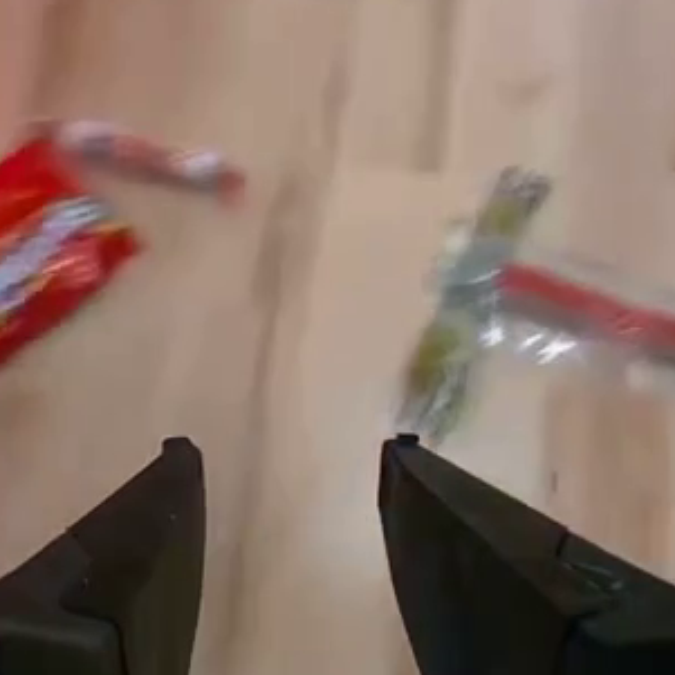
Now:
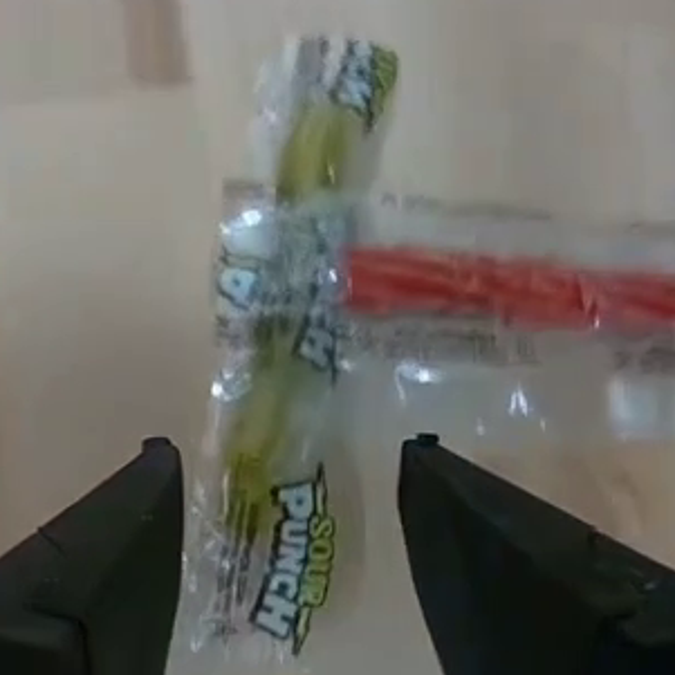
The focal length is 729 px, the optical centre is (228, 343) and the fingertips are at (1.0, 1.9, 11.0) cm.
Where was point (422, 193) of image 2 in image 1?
[552, 246]
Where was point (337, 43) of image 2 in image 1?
[524, 171]
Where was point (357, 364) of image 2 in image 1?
[499, 319]
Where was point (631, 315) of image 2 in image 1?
[652, 335]
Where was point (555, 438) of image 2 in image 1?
[594, 384]
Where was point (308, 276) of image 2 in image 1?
[483, 271]
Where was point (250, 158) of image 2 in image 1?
[464, 211]
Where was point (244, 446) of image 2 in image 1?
[432, 342]
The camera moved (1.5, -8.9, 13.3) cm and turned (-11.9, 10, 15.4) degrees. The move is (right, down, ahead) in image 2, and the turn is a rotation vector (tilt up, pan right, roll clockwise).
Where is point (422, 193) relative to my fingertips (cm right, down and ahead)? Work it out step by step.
Match in image 1: (552, 246)
Lens distortion: small
Without the rotation = (552, 246) rotated by (11.9, -10, -15.4) degrees = (368, 29)
Shift in y = 29 - 193 = -164 px
Pixels from centre = 29 - 343 = -314 px
Depth = (focal length × move down - pixels from centre × move ahead) / shift = (729 × (-8.9) - (-314) × 13.3) / (-164) = (-6488.1 - (-4176.2)) / (-164) = -2311.9 / (-164) = 14.1 cm
Right of the camera = (x - centre x) × depth / focal length = (422 - 228) × 14.1 / 729 = 3.8 cm
Down from the camera = (y - centre y) × depth / focal length = (193 - 343) × 14.1 / 729 = -2.9 cm
Offset = (right, down, depth) - fingertips = (3.8, -2.9, 14.1) - (1.0, 1.9, 11.0) = (2.8, -4.8, 3.1) cm
Between the fingers? no
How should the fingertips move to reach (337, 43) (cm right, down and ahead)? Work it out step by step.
Match in image 1: (524, 171)
Lens distortion: small
Without the rotation = (524, 171) rotated by (11.9, -10, -15.4) degrees = (326, -45)
Shift in y = -45 - 43 = -88 px
Pixels from centre = -45 - 343 = -388 px
Depth = (focal length × move down - pixels from centre × move ahead) / shift = (729 × (-8.9) - (-388) × 13.3) / (-88) = (-6488.1 - (-5160.4)) / (-88) = -1327.7 / (-88) = 15.1 cm
Right of the camera = (x - centre x) × depth / focal length = (337 - 228) × 15.1 / 729 = 2.3 cm
Down from the camera = (y - centre y) × depth / focal length = (43 - 343) × 15.1 / 729 = -6.2 cm
Offset = (right, down, depth) - fingertips = (2.3, -6.2, 15.1) - (1.0, 1.9, 11.0) = (1.3, -8.1, 4.1) cm
Between the fingers? no
